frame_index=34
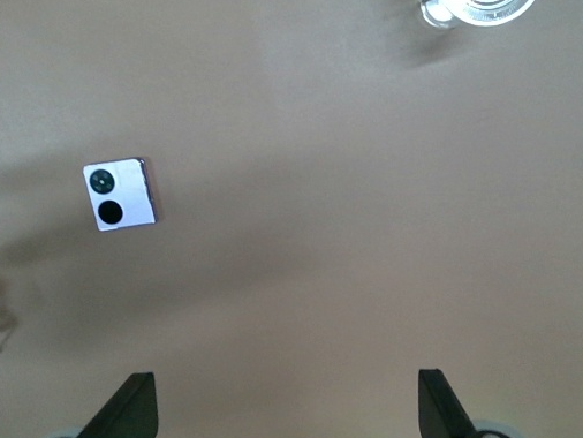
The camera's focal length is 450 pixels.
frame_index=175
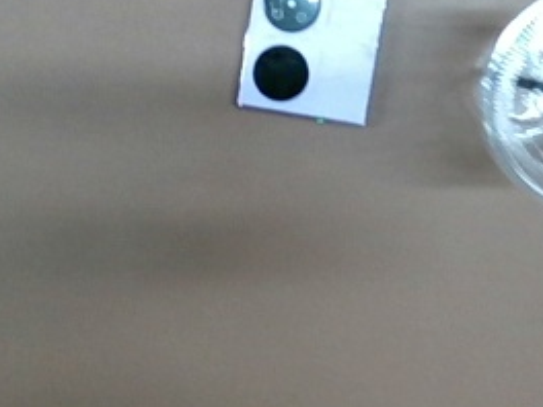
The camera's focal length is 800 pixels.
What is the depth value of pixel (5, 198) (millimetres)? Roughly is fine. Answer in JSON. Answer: {"result_mm": 489}
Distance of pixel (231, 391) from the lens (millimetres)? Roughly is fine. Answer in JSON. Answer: {"result_mm": 502}
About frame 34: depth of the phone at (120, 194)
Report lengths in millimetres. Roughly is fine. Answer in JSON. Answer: {"result_mm": 567}
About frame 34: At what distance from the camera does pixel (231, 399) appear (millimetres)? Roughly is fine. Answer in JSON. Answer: {"result_mm": 657}
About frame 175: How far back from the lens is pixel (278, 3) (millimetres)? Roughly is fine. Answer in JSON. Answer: {"result_mm": 447}
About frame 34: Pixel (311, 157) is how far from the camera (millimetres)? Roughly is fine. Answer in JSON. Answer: {"result_mm": 558}
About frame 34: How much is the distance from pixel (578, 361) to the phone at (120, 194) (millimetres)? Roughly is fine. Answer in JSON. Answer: {"result_mm": 664}
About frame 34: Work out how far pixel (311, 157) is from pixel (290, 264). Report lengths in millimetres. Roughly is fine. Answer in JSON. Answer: {"result_mm": 145}
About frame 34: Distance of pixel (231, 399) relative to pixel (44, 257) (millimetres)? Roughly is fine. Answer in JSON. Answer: {"result_mm": 325}
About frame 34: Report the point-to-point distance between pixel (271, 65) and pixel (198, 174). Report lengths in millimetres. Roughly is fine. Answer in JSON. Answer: {"result_mm": 163}
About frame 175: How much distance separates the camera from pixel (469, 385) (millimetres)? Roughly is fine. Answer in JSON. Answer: {"result_mm": 487}
